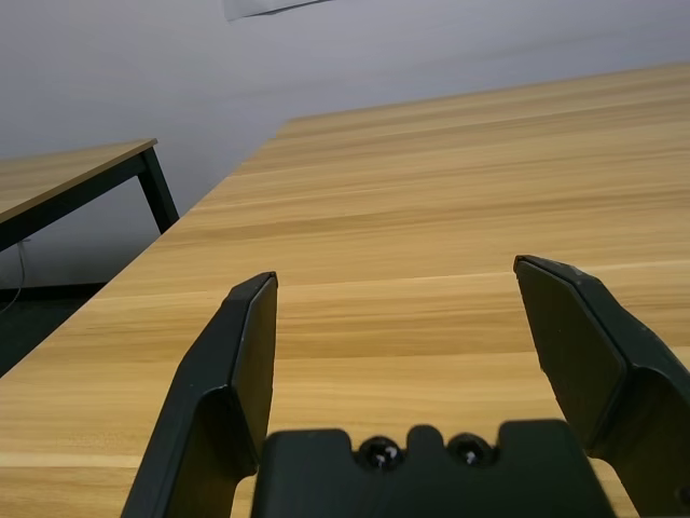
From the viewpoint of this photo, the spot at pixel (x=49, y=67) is 108.3 cm away.
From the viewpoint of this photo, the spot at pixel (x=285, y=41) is 93.0 cm away.
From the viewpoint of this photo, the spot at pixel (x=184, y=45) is 98.9 cm away.
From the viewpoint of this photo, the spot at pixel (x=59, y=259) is 143.0 cm away.
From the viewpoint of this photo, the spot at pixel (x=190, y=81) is 103.3 cm away.
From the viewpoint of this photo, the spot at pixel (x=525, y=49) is 81.7 cm away.
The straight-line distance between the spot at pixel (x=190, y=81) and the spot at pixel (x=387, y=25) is 49.7 cm.
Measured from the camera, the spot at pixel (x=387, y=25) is 85.8 cm away.
